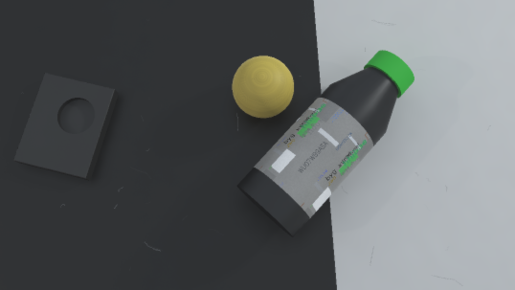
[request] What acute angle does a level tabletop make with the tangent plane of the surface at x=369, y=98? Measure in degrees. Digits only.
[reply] 22
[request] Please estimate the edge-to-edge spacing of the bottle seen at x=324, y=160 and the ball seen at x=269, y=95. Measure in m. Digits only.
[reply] 0.012
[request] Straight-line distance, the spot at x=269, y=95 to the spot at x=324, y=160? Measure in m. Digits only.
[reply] 0.054
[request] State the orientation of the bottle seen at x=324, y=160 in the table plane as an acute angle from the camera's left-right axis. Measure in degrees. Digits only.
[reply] 47
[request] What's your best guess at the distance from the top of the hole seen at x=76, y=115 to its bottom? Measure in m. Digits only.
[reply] 0.004
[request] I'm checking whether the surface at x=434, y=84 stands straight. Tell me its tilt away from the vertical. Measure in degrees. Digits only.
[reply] 90
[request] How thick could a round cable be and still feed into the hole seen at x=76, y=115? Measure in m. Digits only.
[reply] 0.025
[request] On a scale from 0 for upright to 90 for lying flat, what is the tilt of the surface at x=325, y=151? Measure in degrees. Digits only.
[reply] 77
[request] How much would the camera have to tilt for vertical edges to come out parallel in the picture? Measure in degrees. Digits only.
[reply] 77
